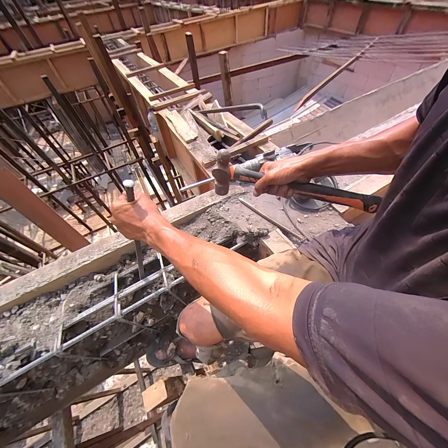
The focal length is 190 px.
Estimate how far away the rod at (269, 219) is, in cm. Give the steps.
Opposite edges: (238, 200), (302, 241)
Real span parallel to the image plane: about 25.8 cm
Apparent span = sqrt((302 - 238)^2 + (241 - 200)^2) = 76 px
Depth = focal length * real span / apparent span = 190 * 25.8 / 76 = 64.5 cm
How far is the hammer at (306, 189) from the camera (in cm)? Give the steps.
Opposite edges: (214, 165), (374, 213)
Real span parallel to the image plane: about 37.0 cm
Apparent span = sqrt((374 - 214)^2 + (213 - 165)^2) = 167 px
Depth = focal length * real span / apparent span = 190 * 37.0 / 167 = 42.1 cm
